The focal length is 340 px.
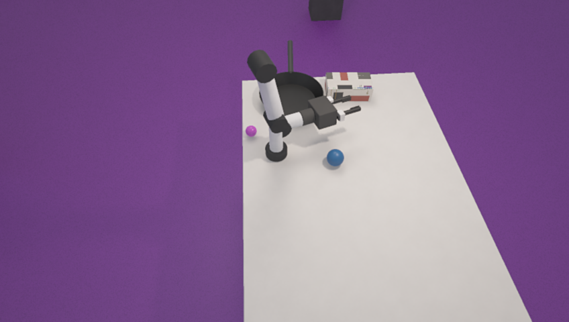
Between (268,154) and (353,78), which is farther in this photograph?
(353,78)

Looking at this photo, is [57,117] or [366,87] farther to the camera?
[57,117]

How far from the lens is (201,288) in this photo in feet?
4.893

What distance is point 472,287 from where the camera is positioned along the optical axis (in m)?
0.888

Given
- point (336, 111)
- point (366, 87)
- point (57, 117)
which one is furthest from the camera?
point (57, 117)

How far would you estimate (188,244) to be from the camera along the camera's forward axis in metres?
1.611

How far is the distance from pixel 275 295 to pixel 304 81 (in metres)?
0.810

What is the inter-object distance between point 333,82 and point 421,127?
1.179 ft

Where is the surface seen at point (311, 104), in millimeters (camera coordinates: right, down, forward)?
(86, -179, 1079)

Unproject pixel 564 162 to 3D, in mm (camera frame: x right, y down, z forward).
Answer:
(1567, 6, 1910)

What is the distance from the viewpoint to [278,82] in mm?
1341

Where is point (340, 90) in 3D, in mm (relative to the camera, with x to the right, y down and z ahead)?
(206, -260, 1254)

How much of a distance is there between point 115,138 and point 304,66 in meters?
1.323

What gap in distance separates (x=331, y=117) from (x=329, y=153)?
0.115 metres

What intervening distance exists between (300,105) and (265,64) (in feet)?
1.600

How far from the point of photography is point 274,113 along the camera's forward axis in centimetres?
96.2

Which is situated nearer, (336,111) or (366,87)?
(336,111)

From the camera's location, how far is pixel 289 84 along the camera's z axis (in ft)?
4.440

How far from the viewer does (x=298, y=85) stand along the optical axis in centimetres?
134.9

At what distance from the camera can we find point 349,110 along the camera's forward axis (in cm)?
108.2

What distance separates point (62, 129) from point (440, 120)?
229.1cm

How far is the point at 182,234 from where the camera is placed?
1642 mm

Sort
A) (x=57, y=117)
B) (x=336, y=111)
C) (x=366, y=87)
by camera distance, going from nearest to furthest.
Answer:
(x=336, y=111) → (x=366, y=87) → (x=57, y=117)
